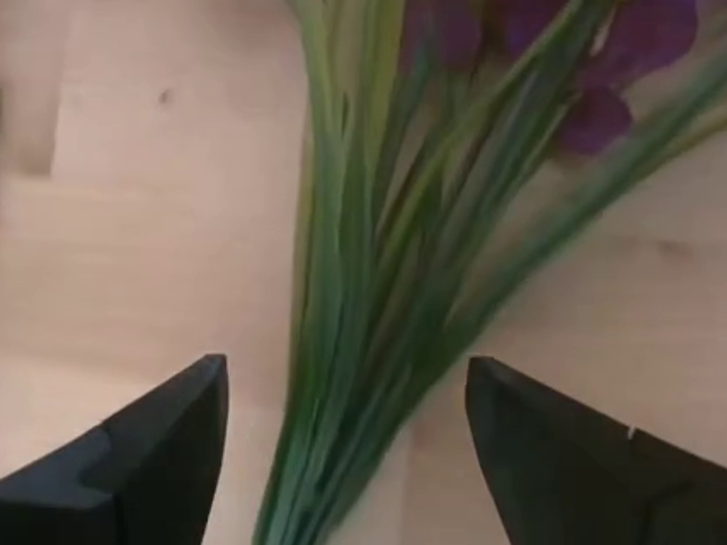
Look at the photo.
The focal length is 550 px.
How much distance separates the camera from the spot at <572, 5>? The camera is 10.8 cm from the spot at <572, 5>.
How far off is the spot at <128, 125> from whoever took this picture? Estimated at 12.9 cm.
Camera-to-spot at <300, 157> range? I'd say 12.6 cm.
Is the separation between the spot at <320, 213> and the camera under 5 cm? No.
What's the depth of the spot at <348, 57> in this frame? Its depth is about 10.7 cm.
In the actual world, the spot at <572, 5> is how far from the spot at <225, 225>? ~8.3 cm
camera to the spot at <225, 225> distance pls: I'd estimate 12.7 cm.
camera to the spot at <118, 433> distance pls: Roughly 6.6 cm.
